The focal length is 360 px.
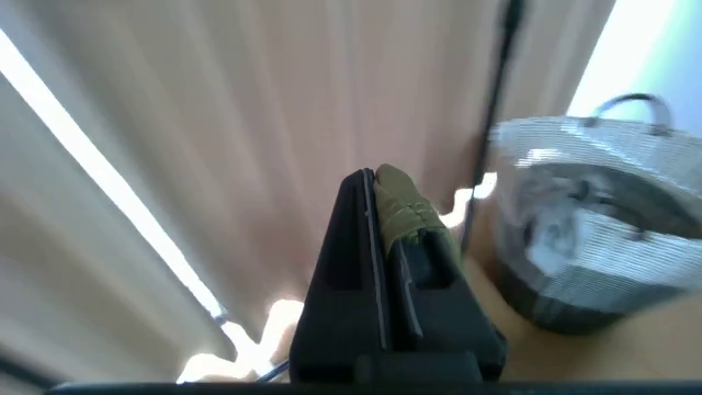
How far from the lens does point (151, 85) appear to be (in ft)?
1.63

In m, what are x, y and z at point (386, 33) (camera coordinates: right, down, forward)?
(0.068, -0.302, 0.656)

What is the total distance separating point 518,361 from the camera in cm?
90.7

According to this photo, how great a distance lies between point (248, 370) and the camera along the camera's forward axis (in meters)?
0.95

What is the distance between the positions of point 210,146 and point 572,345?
1.00m

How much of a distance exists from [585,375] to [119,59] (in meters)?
1.15

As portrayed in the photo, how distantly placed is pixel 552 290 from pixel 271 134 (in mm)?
734

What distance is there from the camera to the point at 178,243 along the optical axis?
2.056 feet

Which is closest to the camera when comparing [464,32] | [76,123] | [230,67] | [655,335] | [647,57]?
[76,123]

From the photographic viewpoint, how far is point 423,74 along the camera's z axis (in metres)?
0.76

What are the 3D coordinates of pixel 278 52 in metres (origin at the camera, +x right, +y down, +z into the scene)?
(-0.114, -0.233, 0.570)

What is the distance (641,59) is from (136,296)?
154.3 cm

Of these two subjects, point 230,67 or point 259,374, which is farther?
point 259,374

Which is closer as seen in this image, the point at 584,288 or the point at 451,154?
the point at 584,288

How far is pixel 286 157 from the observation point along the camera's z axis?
716mm

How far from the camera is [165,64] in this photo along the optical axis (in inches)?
18.86

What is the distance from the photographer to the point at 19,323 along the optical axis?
0.54m

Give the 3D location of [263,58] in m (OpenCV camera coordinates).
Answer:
(-0.138, -0.224, 0.573)

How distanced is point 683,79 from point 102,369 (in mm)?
1696

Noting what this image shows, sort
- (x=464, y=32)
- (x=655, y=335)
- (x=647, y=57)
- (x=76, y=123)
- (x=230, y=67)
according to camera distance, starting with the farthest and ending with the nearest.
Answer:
(x=647, y=57), (x=655, y=335), (x=464, y=32), (x=230, y=67), (x=76, y=123)

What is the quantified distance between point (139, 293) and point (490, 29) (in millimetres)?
927

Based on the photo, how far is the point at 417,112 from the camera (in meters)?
0.82

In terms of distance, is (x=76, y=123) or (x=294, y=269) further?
(x=294, y=269)
